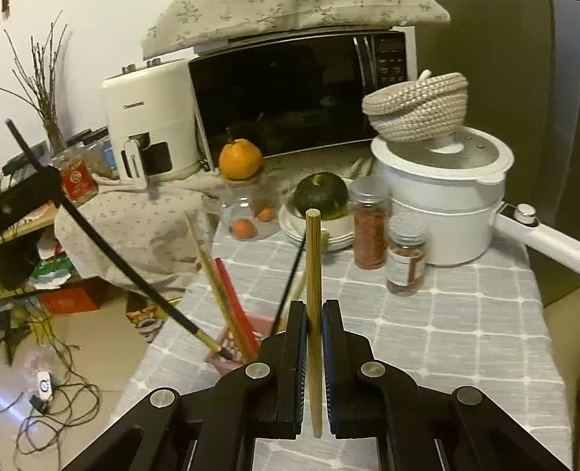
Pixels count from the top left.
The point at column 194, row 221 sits 0.704 m from the camera.
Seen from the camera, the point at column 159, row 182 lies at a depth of 0.696 m.
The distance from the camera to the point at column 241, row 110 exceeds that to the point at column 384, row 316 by 0.159 m.
